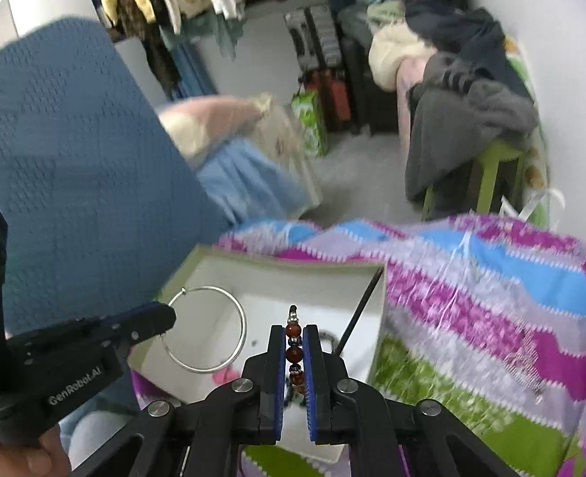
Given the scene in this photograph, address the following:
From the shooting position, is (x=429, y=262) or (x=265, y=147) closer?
(x=429, y=262)

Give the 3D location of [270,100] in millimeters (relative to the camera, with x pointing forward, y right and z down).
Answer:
(715, -64, -406)

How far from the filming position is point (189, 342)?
31.9 centimetres

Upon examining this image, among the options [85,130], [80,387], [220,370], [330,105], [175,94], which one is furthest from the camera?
[175,94]

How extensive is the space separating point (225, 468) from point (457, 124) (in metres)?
0.72

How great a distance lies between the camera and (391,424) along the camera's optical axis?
54 mm

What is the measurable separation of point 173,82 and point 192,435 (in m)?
1.81

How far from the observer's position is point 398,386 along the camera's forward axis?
0.776 ft

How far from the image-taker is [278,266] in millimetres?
288

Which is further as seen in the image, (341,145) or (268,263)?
(341,145)

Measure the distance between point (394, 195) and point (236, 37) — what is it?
140.2cm

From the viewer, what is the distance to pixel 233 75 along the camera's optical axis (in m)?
1.99

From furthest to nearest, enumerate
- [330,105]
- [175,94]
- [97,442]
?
1. [175,94]
2. [330,105]
3. [97,442]

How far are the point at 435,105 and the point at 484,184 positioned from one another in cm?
24.7

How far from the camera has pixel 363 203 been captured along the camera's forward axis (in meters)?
1.11

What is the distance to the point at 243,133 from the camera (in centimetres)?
54.9

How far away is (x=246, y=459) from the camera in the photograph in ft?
0.73

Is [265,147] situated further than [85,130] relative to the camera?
Yes

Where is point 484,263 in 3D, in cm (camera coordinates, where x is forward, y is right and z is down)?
(30.8, 27.0, 2.8)

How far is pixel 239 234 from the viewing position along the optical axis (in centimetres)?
39.1

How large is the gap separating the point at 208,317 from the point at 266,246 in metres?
0.14

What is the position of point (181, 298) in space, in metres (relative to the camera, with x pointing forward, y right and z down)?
(0.313, -0.141, 0.073)

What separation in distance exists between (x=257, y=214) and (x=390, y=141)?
1.17 m
